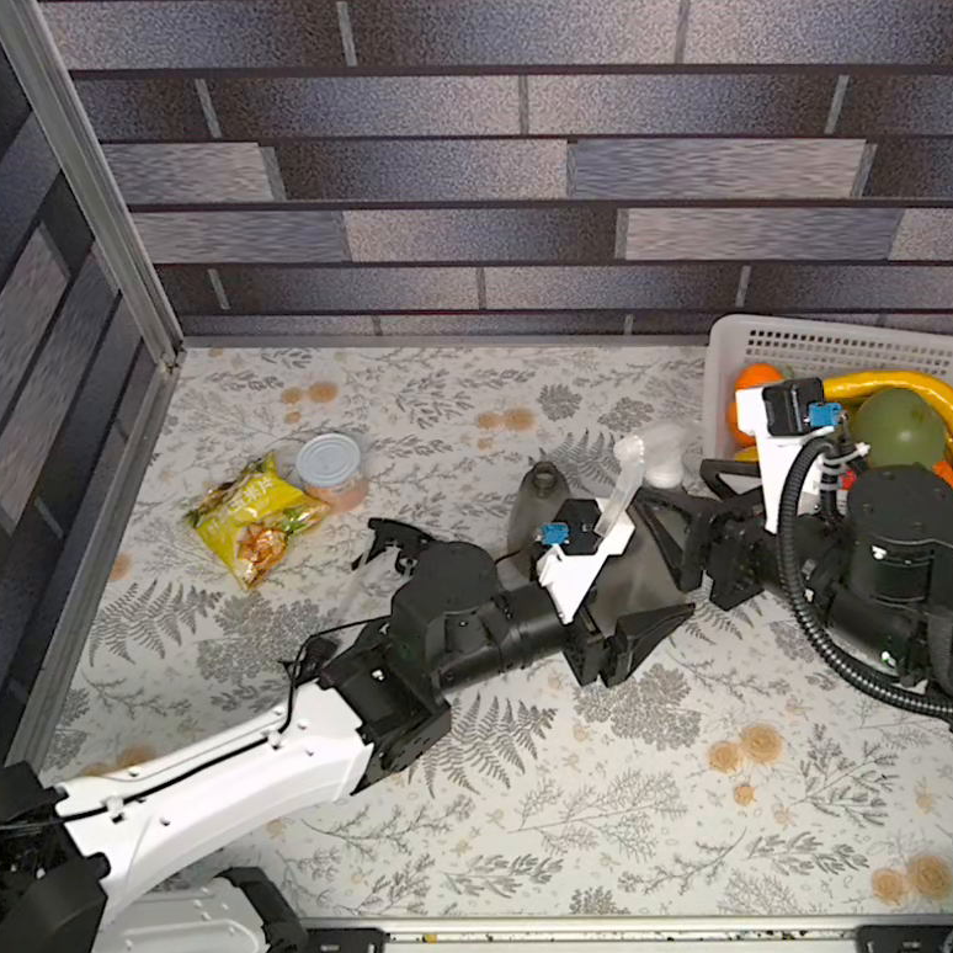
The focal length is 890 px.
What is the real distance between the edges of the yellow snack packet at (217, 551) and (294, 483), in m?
0.11
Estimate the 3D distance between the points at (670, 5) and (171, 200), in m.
0.63
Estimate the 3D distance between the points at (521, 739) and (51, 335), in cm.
68.1
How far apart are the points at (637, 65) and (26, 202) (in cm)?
67.1
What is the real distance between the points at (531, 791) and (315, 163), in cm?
74.4
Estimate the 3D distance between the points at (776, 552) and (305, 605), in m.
0.61
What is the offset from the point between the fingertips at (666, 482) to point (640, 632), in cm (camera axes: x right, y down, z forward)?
-1.9, 10.9, -0.2
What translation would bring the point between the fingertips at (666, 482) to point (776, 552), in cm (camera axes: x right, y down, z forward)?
5.6, 3.8, -9.2
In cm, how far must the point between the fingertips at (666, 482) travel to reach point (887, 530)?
20.8
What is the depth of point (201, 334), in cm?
127.2
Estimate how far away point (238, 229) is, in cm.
113.4
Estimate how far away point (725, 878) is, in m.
0.81
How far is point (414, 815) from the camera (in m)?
0.84
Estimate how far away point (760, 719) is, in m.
0.90
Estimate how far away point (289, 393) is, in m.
1.18
